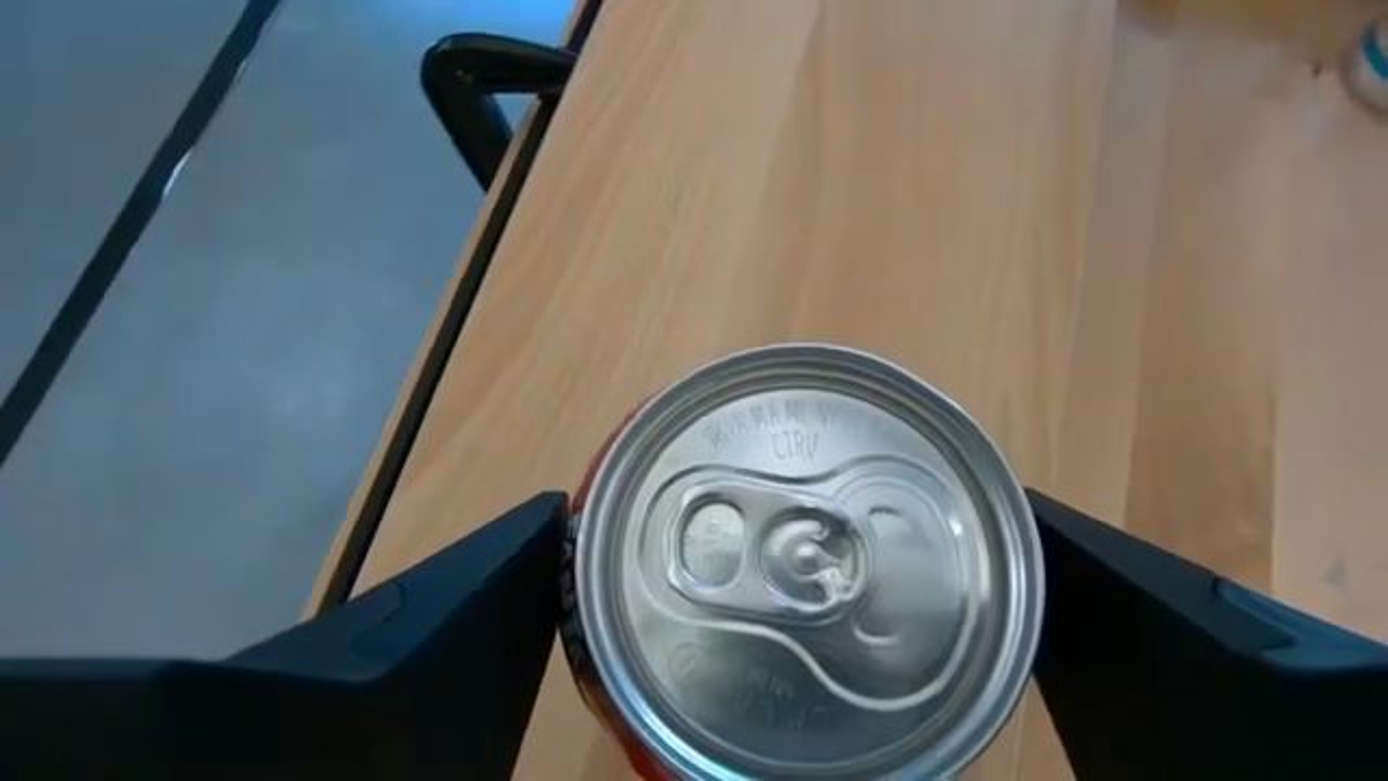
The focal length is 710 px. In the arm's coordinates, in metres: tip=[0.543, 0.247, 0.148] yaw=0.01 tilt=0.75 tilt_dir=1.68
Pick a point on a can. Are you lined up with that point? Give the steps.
Can: at (807, 578)
Spot straight below the gripper: (765, 521)
Offset right in the image ≈ 0.006 m
Offset up in the image ≈ -0.012 m
Image right, in the arm's axes = (cos(yaw), sin(yaw)) = (cos(0.01), sin(0.01)) = (1.000, 0.010)
Image up, in the arm's axes = (-sin(yaw), cos(yaw)) = (-0.010, 1.000)
Move = offset right * image right + offset up * image up = 0.006 * (1.000, 0.010) + (-0.012) * (-0.010, 1.000) = (0.006, -0.012) m
New position = tip + move = (0.543, 0.247) + (0.006, -0.012) = (0.549, 0.235) m
Length of the move = sqrt(0.006^2 + (-0.012)^2) = 0.013 m
Lined up (within 0.02 m)? 0.013 < 0.02, so yes
